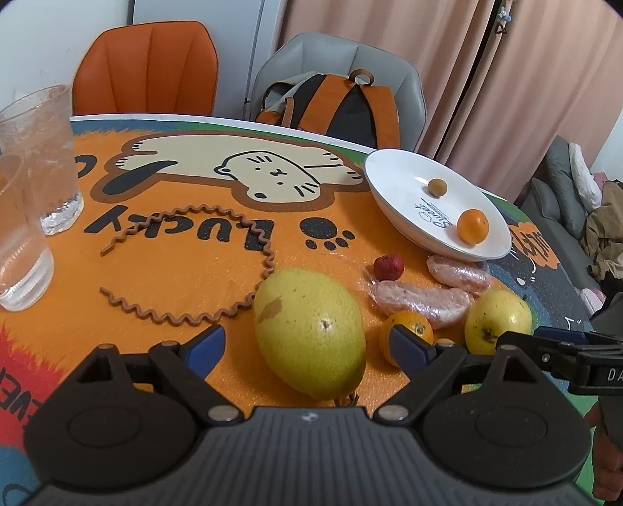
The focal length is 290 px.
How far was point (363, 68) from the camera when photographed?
0.691m

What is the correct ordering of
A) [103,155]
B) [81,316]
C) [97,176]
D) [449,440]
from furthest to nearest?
[103,155] → [97,176] → [81,316] → [449,440]

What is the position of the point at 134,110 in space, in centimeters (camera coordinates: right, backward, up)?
(-56.9, -72.9, 48.5)

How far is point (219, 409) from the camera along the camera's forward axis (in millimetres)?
60

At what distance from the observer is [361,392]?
17.8 cm

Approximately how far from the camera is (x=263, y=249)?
0.241 m

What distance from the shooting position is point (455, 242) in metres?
0.310

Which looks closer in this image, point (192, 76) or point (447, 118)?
point (192, 76)

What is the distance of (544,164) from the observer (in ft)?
4.879

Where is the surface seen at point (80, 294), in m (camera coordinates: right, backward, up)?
(-0.175, -0.170, -0.027)

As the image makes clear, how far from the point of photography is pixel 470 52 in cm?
102.0

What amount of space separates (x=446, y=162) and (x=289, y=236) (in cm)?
161.9

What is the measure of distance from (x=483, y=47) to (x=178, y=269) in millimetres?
1731

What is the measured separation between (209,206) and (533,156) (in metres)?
2.126

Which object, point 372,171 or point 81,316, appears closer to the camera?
point 81,316

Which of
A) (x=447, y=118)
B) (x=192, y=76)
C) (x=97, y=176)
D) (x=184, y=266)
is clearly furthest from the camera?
(x=447, y=118)

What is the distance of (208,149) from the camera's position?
13.43 inches

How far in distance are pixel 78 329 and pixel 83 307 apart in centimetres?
1.9

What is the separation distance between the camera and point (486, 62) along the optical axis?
1044 millimetres

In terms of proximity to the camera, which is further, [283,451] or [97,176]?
[97,176]

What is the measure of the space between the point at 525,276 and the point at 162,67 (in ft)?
3.498

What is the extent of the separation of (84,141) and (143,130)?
100 mm

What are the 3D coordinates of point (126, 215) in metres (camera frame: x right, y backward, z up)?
(-0.174, -0.235, 0.042)
